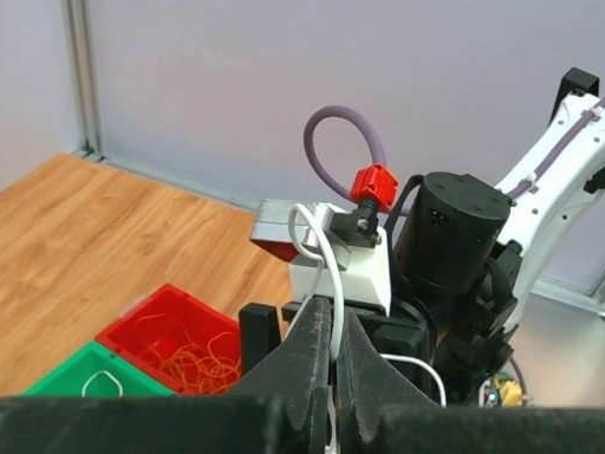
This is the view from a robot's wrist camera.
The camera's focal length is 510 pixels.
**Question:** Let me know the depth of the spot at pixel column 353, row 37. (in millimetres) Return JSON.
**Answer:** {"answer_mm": 798}

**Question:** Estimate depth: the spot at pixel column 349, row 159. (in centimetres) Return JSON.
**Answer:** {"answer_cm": 91.9}

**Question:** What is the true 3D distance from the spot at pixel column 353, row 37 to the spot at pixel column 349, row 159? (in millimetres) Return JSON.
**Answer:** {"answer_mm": 210}

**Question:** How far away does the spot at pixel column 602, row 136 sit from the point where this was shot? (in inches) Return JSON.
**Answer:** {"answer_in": 16.6}

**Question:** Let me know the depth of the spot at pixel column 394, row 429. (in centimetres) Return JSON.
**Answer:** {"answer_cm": 3.4}

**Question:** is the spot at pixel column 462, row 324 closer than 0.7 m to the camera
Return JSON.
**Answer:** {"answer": true}

